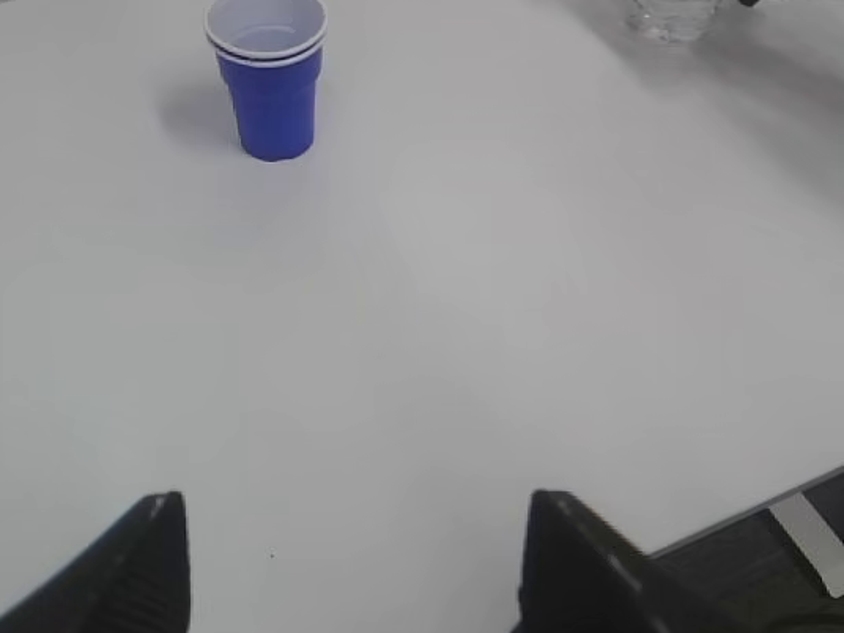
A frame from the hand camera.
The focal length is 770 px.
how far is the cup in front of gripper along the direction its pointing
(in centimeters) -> 37.0 centimeters
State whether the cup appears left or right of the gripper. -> left
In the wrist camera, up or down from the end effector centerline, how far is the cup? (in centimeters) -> 5.4 centimeters up
